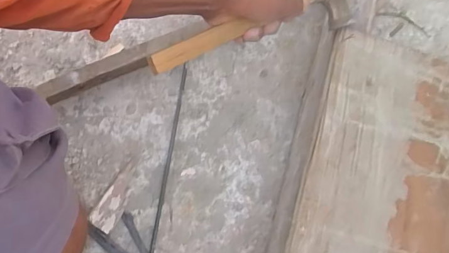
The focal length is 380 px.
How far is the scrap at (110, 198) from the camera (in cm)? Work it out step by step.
Opposite edges: (133, 163), (92, 224)
Actual span ≈ 10.4 cm
Apparent span = √((133 - 92)² + (224 - 163)²) = 73 px
Distance from the camera = focal length · actual span / apparent span = 380 · 10.4 / 73 = 54.1 cm
